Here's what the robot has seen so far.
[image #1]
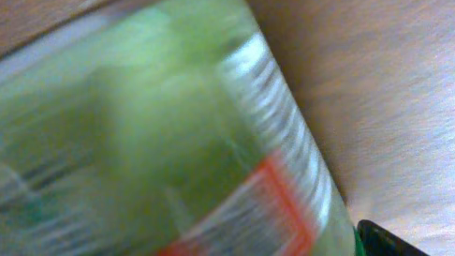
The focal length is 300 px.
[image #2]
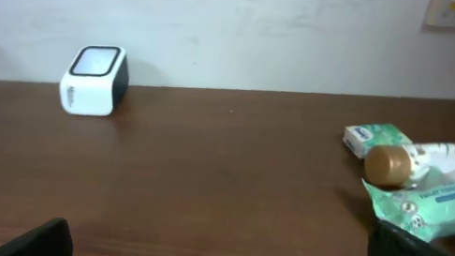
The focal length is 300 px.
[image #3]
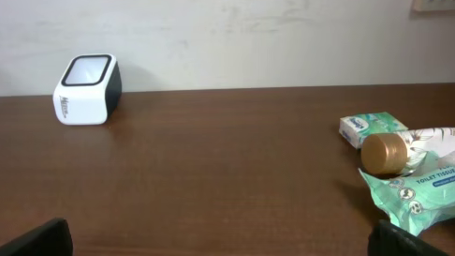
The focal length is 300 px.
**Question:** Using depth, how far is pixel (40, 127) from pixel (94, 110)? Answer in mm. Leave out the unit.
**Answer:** 105

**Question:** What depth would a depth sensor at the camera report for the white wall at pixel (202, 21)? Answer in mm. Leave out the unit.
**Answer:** 568

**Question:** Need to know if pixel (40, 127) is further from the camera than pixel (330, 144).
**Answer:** Yes.

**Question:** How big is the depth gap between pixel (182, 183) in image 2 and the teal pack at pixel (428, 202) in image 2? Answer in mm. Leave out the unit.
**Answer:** 83

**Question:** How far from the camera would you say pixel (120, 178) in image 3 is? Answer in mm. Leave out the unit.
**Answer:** 388

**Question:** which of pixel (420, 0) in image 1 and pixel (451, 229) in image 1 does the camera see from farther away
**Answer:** pixel (451, 229) in image 1

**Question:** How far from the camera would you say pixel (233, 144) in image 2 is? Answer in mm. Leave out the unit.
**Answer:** 450

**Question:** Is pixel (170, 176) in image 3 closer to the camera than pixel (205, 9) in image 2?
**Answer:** Yes.

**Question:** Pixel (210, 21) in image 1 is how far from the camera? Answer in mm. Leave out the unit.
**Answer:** 86

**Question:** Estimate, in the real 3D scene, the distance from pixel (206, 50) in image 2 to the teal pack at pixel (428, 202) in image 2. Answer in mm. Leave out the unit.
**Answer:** 442

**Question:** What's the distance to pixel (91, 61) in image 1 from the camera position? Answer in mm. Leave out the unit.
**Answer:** 93

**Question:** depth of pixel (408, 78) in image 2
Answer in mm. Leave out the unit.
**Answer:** 604

